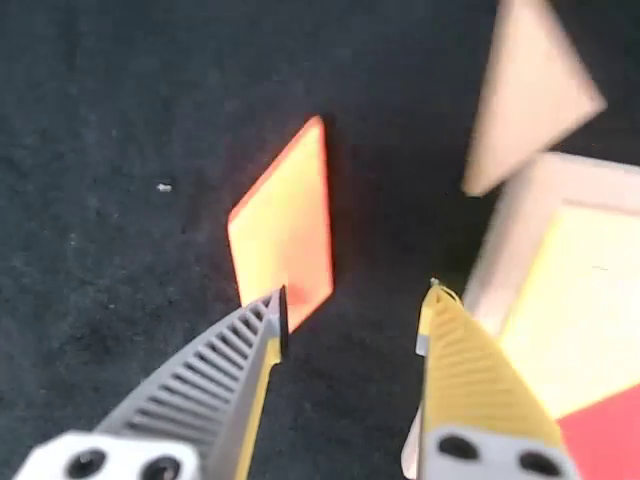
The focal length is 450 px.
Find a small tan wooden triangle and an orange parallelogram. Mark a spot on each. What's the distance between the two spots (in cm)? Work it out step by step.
Small tan wooden triangle: pixel (524, 95), depth ≈ 10.6 cm
Orange parallelogram: pixel (284, 235), depth ≈ 11.8 cm
Offset in the image plane ≈ 6.5 cm
Depth offset = 11.8 - 10.6 = 1.2 cm
Straight-line distance = sqrt(offset in the image plane^2 + depth offset^2) = sqrt(6.5^2 + 1.2^2) = 6.6 cm
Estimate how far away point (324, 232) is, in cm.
11.8
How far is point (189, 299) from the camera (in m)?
0.126
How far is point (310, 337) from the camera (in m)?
0.132
